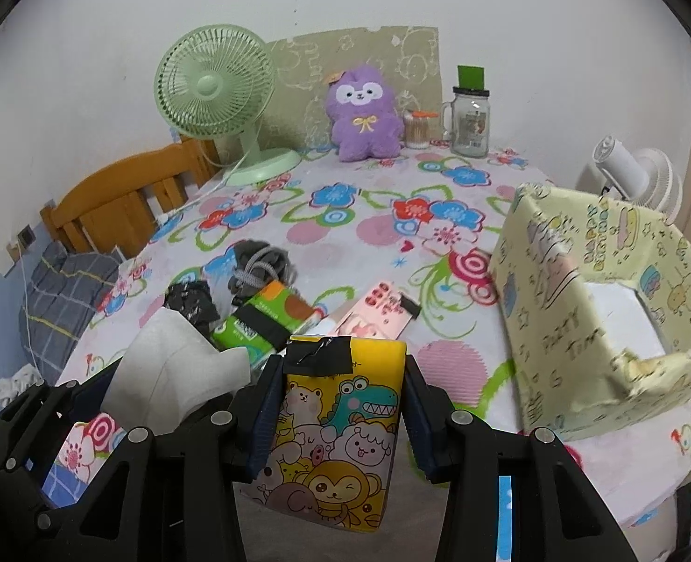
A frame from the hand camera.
Pixel (203, 255) vs pixel (245, 296): how much deeper into the scene is the first?
Answer:
10.4 centimeters.
Is pixel (373, 437) or is pixel (198, 296) the farther one from the camera?
Answer:
Pixel (198, 296).
From where the camera sits, does pixel (351, 108) lie nearer than pixel (420, 356)? (yes/no)
Answer:
No.
